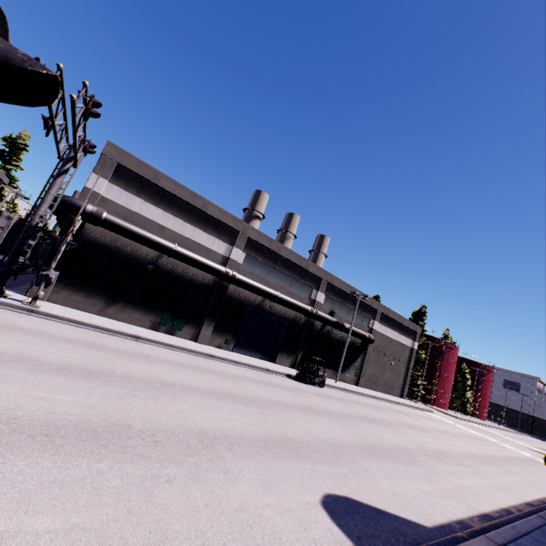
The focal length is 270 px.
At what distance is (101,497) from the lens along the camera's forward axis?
12.6 ft

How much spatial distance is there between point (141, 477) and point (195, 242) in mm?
18684

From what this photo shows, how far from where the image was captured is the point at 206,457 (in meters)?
5.85

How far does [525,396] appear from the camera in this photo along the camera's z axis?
7944cm

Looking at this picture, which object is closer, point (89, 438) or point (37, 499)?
point (37, 499)

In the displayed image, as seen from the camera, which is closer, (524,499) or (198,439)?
(198,439)

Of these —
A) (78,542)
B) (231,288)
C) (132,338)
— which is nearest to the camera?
(78,542)

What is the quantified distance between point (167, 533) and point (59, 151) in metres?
17.0

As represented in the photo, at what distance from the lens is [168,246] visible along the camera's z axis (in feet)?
63.1

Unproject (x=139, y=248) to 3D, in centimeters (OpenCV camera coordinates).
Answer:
(-954, -174, 1952)

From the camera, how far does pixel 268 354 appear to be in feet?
86.7

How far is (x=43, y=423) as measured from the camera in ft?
16.6

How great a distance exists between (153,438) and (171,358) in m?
8.87

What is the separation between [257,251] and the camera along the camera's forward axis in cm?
2517

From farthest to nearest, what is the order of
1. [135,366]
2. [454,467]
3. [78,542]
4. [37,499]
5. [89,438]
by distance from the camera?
[454,467]
[135,366]
[89,438]
[37,499]
[78,542]

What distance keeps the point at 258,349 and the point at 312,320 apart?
22.2 feet

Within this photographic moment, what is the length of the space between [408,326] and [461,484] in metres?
32.4

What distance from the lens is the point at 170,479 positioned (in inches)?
187

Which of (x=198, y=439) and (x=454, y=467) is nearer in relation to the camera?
(x=198, y=439)

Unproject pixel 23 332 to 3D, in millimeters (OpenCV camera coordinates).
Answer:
(-9183, 2182, 10047)

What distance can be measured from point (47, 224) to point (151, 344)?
8.29 metres

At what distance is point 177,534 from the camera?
12.1 ft

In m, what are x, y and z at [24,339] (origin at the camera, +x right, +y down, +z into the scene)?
(-8.50, 2.26, 9.34)
